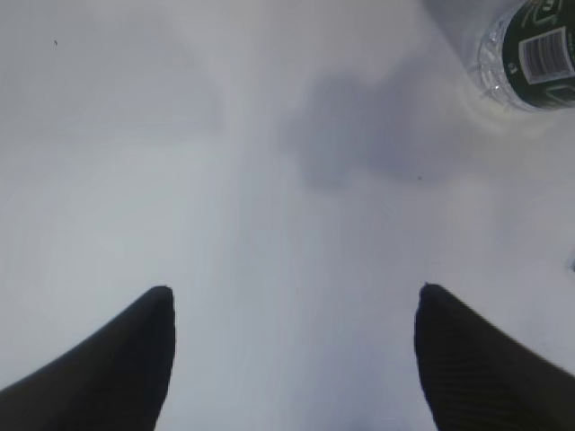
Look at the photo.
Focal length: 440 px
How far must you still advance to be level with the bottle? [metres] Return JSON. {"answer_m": 0.117}
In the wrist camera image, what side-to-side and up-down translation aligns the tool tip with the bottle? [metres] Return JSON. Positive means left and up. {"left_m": -0.108, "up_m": 0.061}
